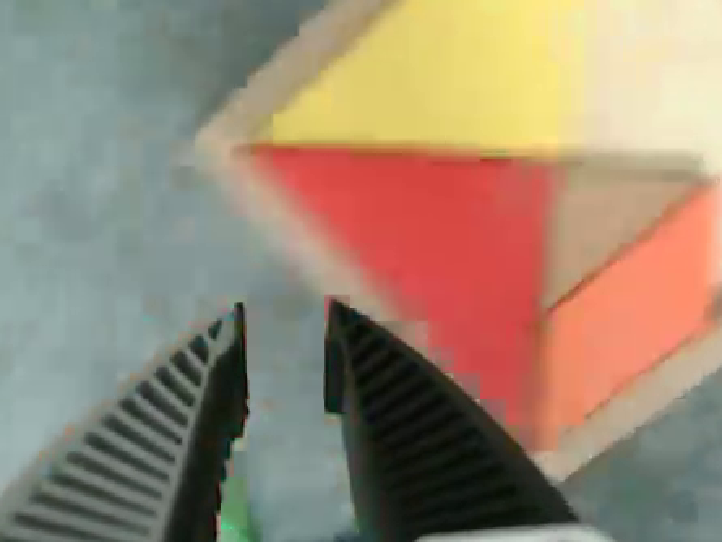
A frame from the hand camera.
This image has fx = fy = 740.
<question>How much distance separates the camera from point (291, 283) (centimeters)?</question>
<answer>17.3</answer>
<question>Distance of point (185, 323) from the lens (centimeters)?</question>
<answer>17.8</answer>
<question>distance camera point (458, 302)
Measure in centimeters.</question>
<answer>16.7</answer>
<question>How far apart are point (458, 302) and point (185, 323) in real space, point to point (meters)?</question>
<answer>0.066</answer>
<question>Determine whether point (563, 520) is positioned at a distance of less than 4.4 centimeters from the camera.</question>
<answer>No.</answer>
